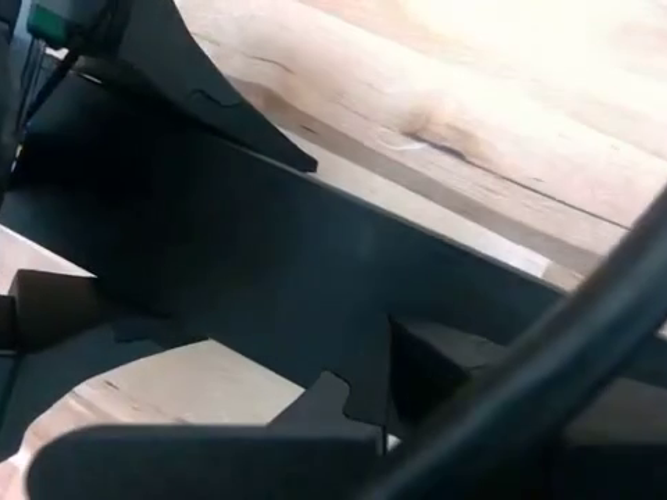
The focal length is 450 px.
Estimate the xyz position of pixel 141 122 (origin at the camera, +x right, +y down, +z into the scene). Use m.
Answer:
(-0.057, -0.037, 0.133)

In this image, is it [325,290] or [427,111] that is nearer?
[325,290]

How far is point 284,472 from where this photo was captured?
35mm

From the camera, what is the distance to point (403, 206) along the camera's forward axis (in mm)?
155

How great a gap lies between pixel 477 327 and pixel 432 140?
6.9 centimetres

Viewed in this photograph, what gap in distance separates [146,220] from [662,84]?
0.165 m

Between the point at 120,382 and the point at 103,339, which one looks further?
the point at 120,382

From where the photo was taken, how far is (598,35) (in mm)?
141

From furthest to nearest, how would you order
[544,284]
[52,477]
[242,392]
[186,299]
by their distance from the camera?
[242,392] > [186,299] > [544,284] > [52,477]

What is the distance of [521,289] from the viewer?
11.1 cm

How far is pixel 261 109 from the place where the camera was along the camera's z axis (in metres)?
0.166

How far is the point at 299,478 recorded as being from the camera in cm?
3.5

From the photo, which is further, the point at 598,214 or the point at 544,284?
the point at 598,214

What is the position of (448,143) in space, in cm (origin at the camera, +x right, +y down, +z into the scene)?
(3.9, -3.6, 15.2)

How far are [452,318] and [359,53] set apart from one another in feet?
0.325

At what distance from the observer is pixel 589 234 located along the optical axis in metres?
0.142

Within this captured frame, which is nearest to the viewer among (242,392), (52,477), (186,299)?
(52,477)

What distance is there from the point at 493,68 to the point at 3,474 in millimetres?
255

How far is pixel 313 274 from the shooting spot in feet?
0.412

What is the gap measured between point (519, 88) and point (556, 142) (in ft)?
0.071

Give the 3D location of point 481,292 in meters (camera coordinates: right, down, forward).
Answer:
(0.038, 0.011, 0.114)

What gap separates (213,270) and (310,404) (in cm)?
8.1

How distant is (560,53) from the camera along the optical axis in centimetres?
14.3
